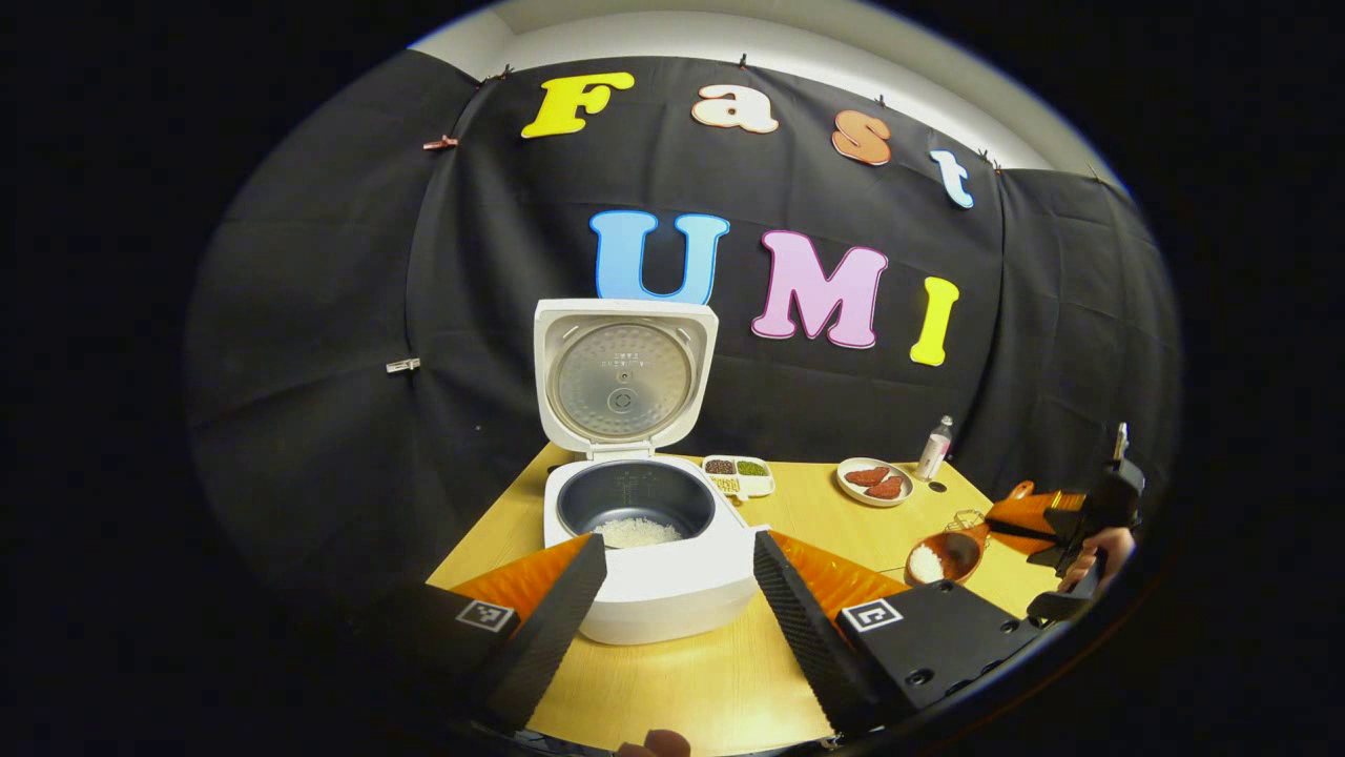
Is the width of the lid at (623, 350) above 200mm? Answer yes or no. yes
